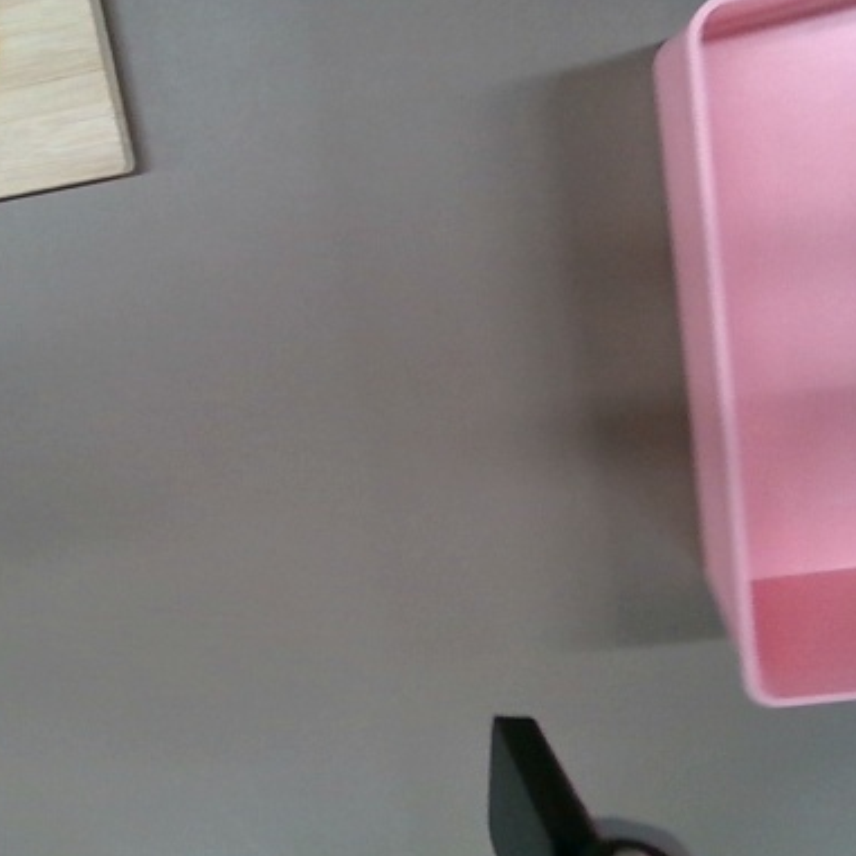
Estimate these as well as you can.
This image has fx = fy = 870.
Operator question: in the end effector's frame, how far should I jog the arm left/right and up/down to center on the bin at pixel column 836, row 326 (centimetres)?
right: 29.3, up: 7.3
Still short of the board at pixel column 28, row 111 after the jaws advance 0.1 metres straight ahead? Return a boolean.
True
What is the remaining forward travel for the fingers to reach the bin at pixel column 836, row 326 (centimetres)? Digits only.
29.3
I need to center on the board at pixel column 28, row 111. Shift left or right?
left
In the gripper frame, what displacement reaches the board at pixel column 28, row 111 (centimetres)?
left: 13.1, up: 18.7, forward: 32.1
